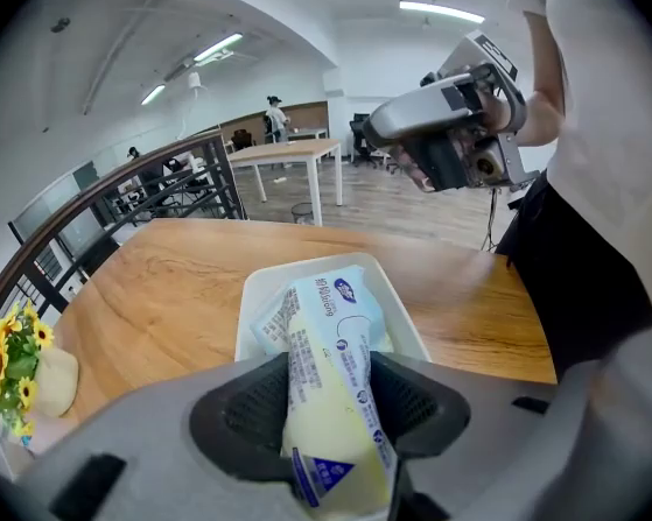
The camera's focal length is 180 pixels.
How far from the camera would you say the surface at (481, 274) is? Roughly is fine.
22 centimeters

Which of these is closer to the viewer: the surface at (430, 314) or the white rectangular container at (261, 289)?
the white rectangular container at (261, 289)

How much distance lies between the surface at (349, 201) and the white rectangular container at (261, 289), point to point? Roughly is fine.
221 centimeters

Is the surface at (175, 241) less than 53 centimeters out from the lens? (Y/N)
Y

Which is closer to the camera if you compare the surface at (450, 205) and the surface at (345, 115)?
the surface at (450, 205)

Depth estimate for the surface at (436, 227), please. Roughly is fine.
167 centimeters

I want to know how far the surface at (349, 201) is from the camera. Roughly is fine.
219 centimeters

